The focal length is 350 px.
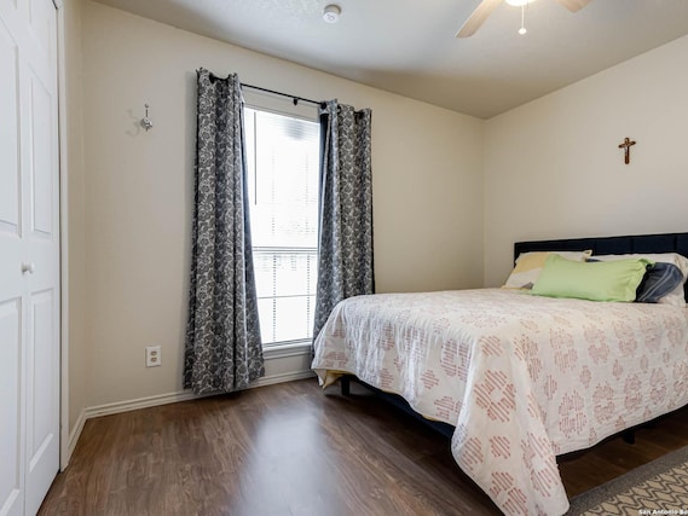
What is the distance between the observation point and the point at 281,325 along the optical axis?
2.94 meters

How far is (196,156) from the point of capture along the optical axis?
2.46 metres

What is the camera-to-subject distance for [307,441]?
74.9 inches

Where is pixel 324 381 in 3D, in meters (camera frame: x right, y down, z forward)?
(-0.14, 0.88, 2.54)

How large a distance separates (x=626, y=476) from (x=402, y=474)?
0.99 m

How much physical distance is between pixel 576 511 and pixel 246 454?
1450mm

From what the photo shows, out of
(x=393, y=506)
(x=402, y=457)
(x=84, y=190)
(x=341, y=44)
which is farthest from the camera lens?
(x=341, y=44)

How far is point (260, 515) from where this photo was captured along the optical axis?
135 centimetres

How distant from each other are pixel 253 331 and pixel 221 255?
610 mm

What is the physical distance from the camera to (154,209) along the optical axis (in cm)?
240

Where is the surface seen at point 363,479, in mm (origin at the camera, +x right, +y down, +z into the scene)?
(87, 981, 1565)

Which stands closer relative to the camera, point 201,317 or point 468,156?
point 201,317

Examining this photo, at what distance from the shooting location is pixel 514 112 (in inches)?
144

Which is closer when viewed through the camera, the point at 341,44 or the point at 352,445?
the point at 352,445

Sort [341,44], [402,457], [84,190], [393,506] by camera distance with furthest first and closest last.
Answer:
[341,44], [84,190], [402,457], [393,506]

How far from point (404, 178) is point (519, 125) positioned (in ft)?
4.45

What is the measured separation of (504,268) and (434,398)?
2.62m

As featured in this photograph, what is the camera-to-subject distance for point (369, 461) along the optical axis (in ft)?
5.60

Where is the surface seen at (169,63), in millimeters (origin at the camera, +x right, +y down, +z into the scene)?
(-1182, -1325, 2447)

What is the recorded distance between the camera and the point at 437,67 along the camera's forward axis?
2.88 m

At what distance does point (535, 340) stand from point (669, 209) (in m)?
2.09

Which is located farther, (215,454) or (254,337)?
(254,337)

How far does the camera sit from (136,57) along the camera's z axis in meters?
2.35
